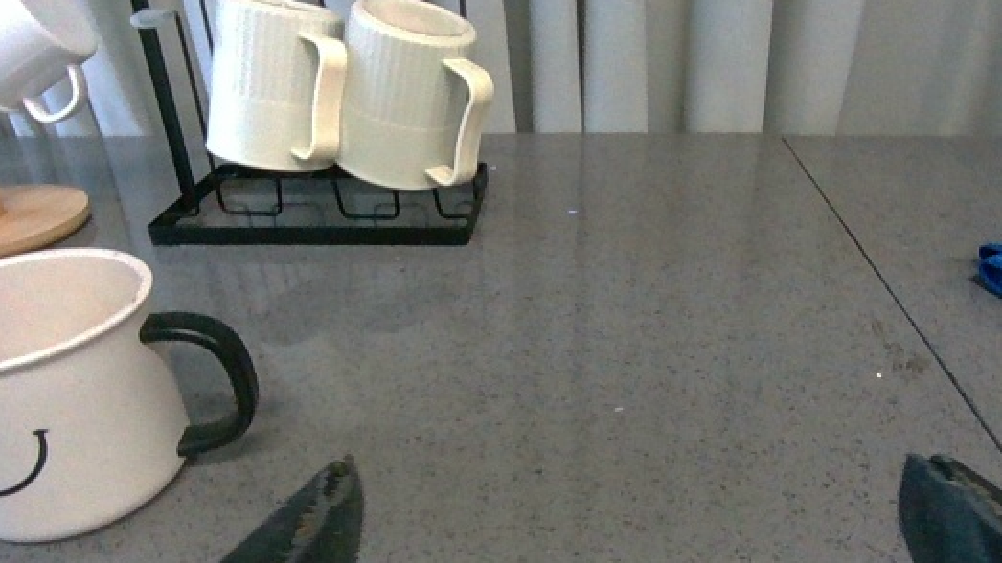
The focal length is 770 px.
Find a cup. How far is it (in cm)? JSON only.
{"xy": [46, 391], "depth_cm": 25.7}
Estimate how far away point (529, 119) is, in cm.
72.9
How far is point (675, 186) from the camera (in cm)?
59.8
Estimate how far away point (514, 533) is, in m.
0.293
